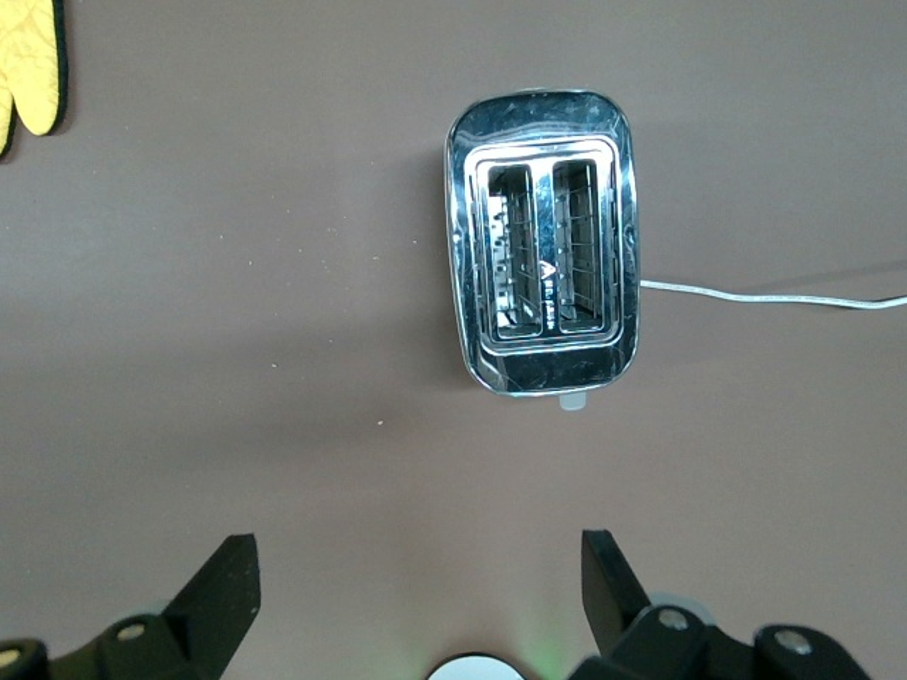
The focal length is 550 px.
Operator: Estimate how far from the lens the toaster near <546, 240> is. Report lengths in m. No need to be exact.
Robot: About 0.45 m from the camera.
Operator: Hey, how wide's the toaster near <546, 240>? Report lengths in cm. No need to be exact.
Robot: That'd be about 15 cm.
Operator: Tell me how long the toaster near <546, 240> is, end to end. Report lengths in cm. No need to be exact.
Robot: It measures roughly 25 cm.
